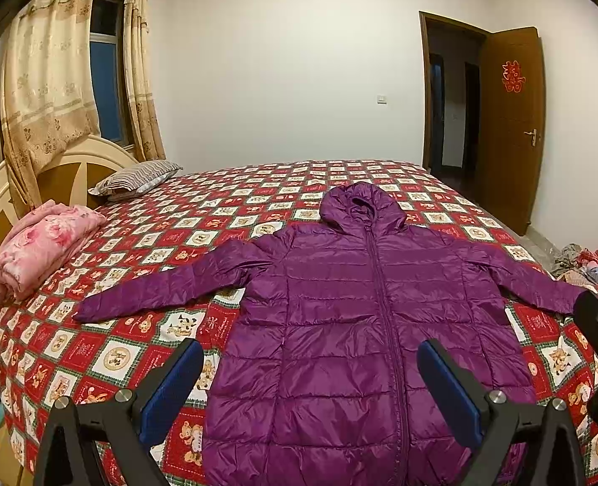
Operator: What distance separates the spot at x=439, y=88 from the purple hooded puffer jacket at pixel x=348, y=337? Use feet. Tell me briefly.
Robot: ~13.7 feet
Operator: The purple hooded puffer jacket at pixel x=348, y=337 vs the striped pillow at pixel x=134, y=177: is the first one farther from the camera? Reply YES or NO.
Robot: NO
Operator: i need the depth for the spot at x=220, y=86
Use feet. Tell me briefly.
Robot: Around 6.6 feet.
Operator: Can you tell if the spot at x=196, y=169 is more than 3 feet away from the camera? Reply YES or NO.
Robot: YES
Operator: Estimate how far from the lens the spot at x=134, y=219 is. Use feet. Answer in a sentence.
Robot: I'd estimate 3.2 feet.
